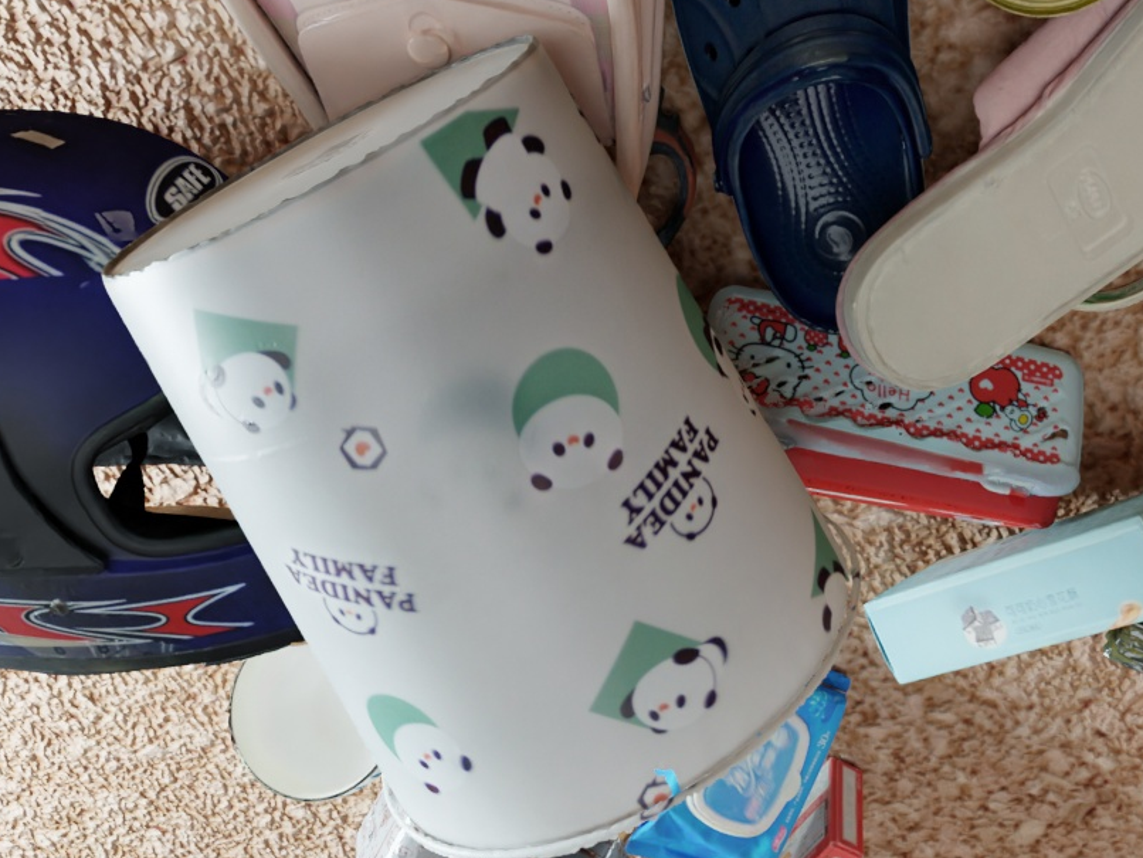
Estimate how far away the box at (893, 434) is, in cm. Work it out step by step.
Opposite edges: (712, 330), (1083, 406)
Actual size ≈ 19.7 cm
Size in pixels = √((1083 - 712)² + (406 - 330)²) = 379 px
Focal length ≈ 1300 px
Distance from the camera = focal length × actual size / size in pixels = 1300 × 19.7 / 379 = 67.6 cm
